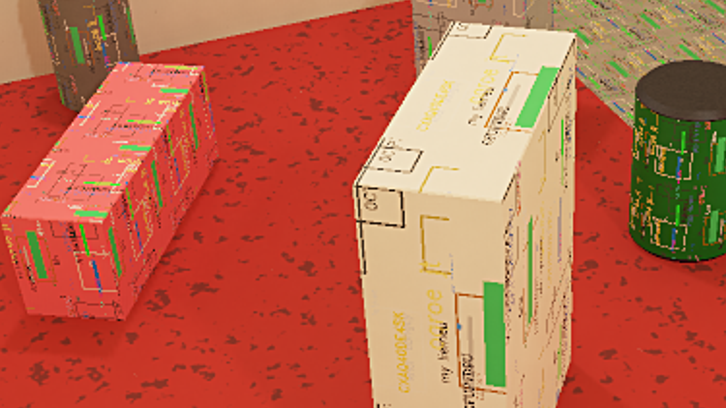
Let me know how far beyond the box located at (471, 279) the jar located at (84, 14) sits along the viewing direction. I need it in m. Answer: 0.447 m
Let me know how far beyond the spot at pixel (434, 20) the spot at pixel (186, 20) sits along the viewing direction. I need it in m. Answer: 0.193 m
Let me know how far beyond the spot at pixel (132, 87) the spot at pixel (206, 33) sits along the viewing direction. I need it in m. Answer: 0.225 m
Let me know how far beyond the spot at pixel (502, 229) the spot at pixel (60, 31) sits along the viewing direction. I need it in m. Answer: 0.476 m
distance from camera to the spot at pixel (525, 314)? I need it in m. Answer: 0.632 m
